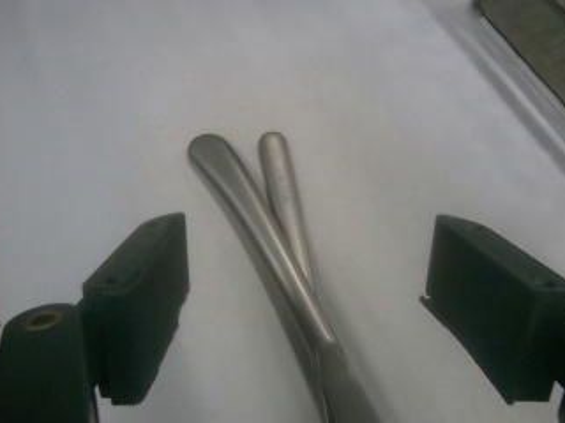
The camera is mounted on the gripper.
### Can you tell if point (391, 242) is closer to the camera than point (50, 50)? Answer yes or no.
Yes.

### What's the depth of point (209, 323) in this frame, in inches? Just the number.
5.9

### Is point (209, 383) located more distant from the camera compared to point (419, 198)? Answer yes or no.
No.

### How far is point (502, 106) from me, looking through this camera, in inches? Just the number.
7.6

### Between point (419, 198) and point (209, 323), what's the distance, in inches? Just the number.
4.1

